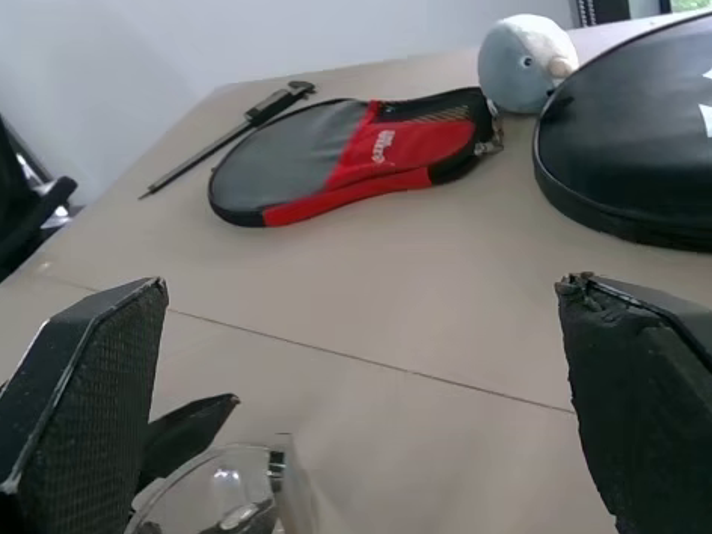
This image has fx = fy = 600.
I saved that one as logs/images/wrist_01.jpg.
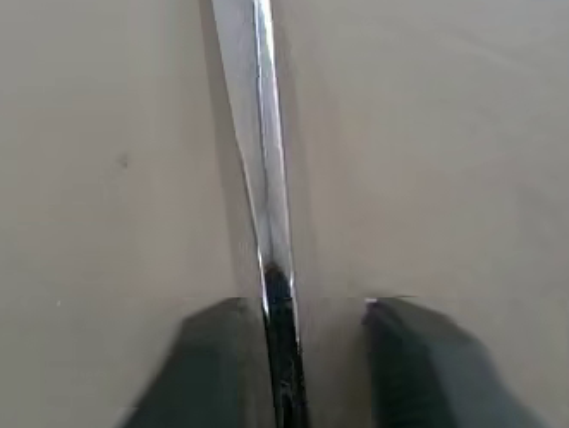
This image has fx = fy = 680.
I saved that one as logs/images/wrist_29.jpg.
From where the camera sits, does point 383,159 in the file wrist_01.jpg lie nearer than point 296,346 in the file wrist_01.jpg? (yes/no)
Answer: No
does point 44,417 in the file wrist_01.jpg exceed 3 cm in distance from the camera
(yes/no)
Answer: Yes
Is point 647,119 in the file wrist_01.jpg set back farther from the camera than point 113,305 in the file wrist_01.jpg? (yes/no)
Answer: Yes
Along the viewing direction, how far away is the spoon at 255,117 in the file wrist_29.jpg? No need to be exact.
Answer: From where the picture was taken, the spoon at 255,117 in the file wrist_29.jpg is about 11 cm away.
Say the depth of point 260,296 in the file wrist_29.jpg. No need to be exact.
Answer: The depth of point 260,296 in the file wrist_29.jpg is 10 cm.
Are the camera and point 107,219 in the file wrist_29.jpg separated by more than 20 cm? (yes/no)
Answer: No
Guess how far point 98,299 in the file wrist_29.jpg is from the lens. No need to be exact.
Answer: As far as I can tell, point 98,299 in the file wrist_29.jpg is 10 cm from the camera.
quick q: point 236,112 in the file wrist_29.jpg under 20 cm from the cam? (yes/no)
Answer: Yes
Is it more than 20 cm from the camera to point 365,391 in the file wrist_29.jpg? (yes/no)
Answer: No
